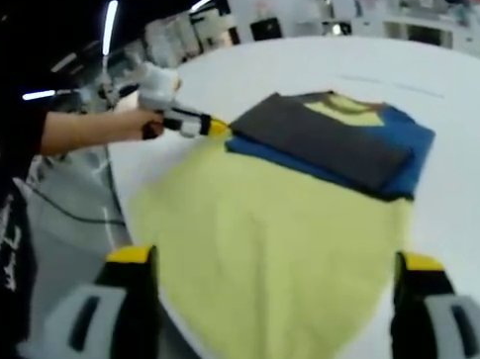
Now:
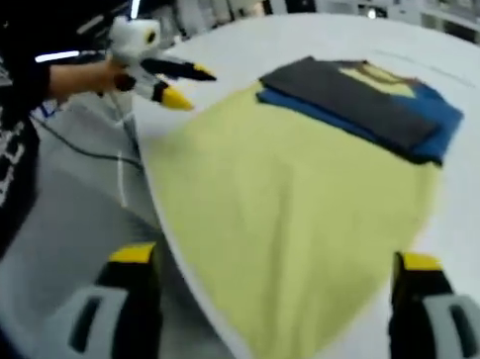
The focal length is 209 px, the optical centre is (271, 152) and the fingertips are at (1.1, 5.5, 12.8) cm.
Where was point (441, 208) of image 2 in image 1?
[415, 244]
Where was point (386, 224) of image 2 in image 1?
[360, 271]
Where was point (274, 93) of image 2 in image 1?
[243, 141]
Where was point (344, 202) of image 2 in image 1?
[318, 253]
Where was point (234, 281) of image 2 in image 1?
[222, 329]
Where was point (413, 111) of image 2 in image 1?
[381, 142]
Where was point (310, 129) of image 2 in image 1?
[279, 178]
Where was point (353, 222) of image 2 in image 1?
[328, 272]
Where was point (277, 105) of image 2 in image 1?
[246, 154]
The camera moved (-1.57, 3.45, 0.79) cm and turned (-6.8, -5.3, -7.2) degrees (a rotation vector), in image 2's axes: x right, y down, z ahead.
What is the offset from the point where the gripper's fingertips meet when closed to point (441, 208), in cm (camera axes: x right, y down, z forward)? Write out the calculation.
In image 1: (415, 244)
Lens distortion: too large to triangulate
Depth by eye ≈ 13.5 cm
Right of the camera ≈ 15.3 cm
Down from the camera ≈ 5.0 cm
From the fingertips = (right, down, depth) - fingertips = (15.3, 5.0, 13.5) - (1.1, 5.5, 12.8) = (14.2, -0.5, 0.7) cm
Between the fingers? no
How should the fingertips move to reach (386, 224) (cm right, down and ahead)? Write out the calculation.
In image 1: (360, 271)
Lens distortion: too large to triangulate
Depth by eye ≈ 14.5 cm
Right of the camera ≈ 9.5 cm
Down from the camera ≈ 5.9 cm
From the fingertips = (right, down, depth) - fingertips = (9.5, 5.9, 14.5) - (1.1, 5.5, 12.8) = (8.4, 0.4, 1.7) cm
Between the fingers? no
